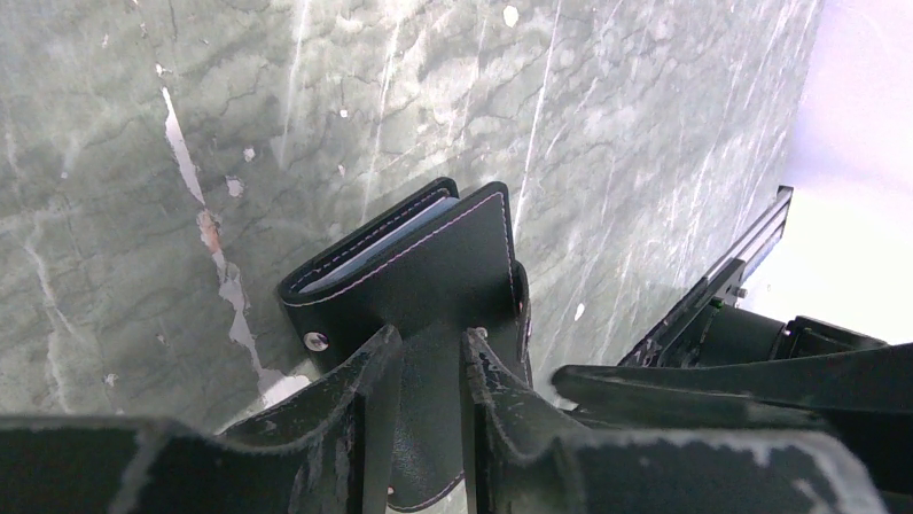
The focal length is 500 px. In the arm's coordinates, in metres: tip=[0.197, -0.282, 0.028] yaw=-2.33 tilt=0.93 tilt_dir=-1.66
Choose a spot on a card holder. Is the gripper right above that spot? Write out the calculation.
Card holder: pixel (423, 274)
Where the gripper would land: (411, 329)
Error right in the image: about 0.005 m
Error up in the image: about 0.017 m
Image right, in the arm's axes = (cos(yaw), sin(yaw)) = (cos(-2.33), sin(-2.33)) = (-0.688, -0.725)
Image up, in the arm's axes = (-sin(yaw), cos(yaw)) = (0.725, -0.688)
Move = error right * image right + error up * image up = 0.005 * (-0.688, -0.725) + 0.017 * (0.725, -0.688) = (0.009, -0.015) m
New position = tip + move = (0.197, -0.282) + (0.009, -0.015) = (0.206, -0.297) m
Distance to move = sqrt(0.009^2 + (-0.015)^2) = 0.017 m
Lined up (within 0.02 m)? 0.017 < 0.02, so yes
